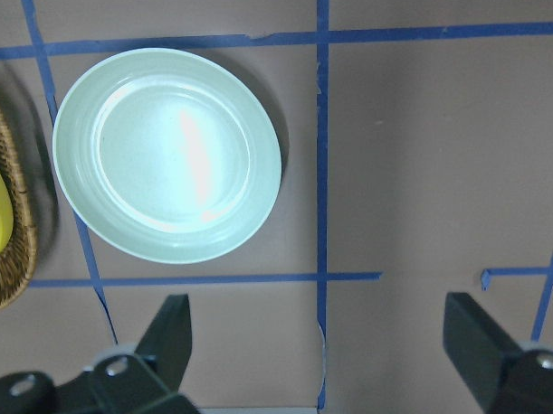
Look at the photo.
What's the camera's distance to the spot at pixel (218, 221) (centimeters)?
Around 40.6 cm.

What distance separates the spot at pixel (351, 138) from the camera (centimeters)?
Around 38.0 cm.

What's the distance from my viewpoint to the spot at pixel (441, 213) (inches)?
Around 16.1 in.

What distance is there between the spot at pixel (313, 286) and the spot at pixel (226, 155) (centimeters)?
Around 16.7 cm.

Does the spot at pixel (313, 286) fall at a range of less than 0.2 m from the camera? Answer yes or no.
No.

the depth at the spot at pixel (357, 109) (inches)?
Around 14.5 in.

